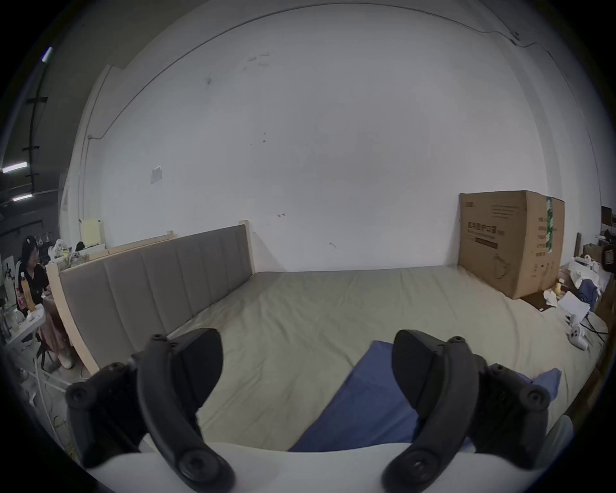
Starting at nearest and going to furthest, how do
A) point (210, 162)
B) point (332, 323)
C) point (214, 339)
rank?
point (214, 339)
point (332, 323)
point (210, 162)

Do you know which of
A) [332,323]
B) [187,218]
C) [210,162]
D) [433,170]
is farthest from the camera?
[187,218]

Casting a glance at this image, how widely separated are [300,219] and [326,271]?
15.02 inches

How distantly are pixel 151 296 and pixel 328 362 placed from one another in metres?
0.632

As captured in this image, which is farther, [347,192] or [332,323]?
[347,192]

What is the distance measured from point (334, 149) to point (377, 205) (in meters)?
0.453

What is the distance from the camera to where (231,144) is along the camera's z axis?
1.168 meters

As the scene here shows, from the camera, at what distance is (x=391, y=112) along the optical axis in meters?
0.916

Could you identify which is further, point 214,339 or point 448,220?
point 448,220

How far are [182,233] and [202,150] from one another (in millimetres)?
757

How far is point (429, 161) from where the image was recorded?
0.943m

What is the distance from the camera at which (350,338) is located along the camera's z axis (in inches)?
20.26

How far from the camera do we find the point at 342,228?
1.152 metres

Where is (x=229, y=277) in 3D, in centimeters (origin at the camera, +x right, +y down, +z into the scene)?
(-45.3, 17.4, 98.3)

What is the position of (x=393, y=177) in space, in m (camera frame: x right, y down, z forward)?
(0.541, -0.442, 1.022)

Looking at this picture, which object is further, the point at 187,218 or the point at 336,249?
the point at 187,218

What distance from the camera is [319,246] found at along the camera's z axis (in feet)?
3.951

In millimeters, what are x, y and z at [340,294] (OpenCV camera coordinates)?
(153, 222, 833)

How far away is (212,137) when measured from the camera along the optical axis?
118.2 cm

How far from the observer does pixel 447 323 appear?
475 mm

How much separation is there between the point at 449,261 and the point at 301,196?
114.6 centimetres

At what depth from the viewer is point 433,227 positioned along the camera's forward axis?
1.032m

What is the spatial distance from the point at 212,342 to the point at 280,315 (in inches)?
25.17
